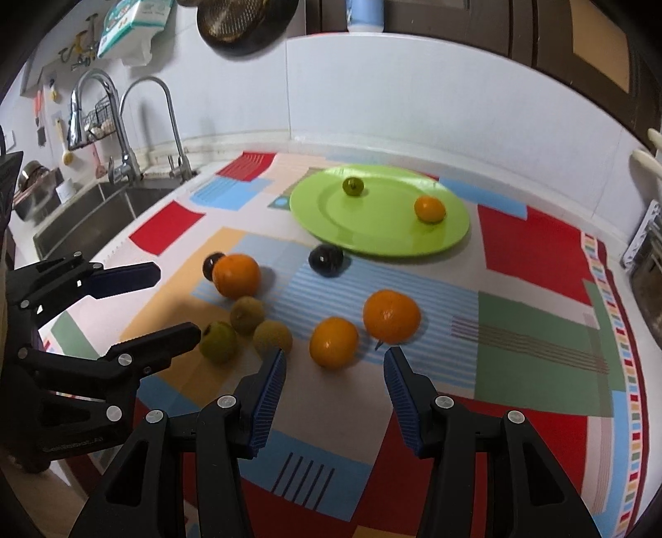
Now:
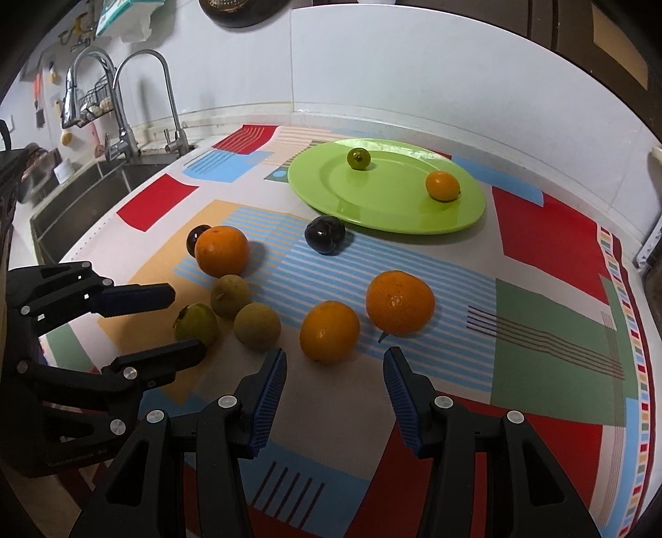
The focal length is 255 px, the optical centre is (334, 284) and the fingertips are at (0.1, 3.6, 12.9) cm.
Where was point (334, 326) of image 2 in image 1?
[336, 337]
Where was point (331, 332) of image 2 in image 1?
[334, 342]
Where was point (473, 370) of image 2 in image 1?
[457, 370]
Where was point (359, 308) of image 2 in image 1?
[357, 322]
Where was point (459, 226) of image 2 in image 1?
[446, 246]
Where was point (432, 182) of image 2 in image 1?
[420, 207]
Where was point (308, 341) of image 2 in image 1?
[315, 350]
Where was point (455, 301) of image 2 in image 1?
[441, 312]
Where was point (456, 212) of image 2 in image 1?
[442, 233]
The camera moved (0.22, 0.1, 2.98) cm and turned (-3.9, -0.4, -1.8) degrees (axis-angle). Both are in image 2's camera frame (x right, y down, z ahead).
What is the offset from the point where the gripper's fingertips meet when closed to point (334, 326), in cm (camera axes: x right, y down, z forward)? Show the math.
In image 1: (336, 337)
Lens distortion: small
With the camera's turn undone = (336, 337) rotated by (3.9, 0.4, 1.8) degrees = (336, 319)
Parallax in y = 319 - 326 = -7 px, too small to triangulate
Depth ≈ 12.7 cm
Right of the camera = (x - centre x) · depth / focal length = (334 - 334) · 12.7 / 255 = 0.0 cm
Down from the camera = (y - centre y) · depth / focal length = (326 - 284) · 12.7 / 255 = 2.1 cm
From the fingertips = (right, down, depth) - fingertips = (0.0, 2.1, 12.7) - (0.1, 3.6, 12.9) = (-0.1, -1.5, -0.2) cm
Between the fingers? maybe
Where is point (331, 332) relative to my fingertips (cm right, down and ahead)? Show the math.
In image 1: (334, 342)
Lens distortion: small
With the camera's turn undone = (334, 342) rotated by (3.9, 0.4, 1.8) degrees = (334, 324)
Parallax in y = 324 - 332 = -8 px, too small to triangulate
Depth ≈ 12.6 cm
Right of the camera = (x - centre x) · depth / focal length = (331 - 334) · 12.6 / 255 = -0.1 cm
Down from the camera = (y - centre y) · depth / focal length = (332 - 284) · 12.6 / 255 = 2.4 cm
From the fingertips = (right, down, depth) - fingertips = (-0.1, 2.4, 12.6) - (0.1, 3.6, 12.9) = (-0.2, -1.2, -0.3) cm
Between the fingers? maybe
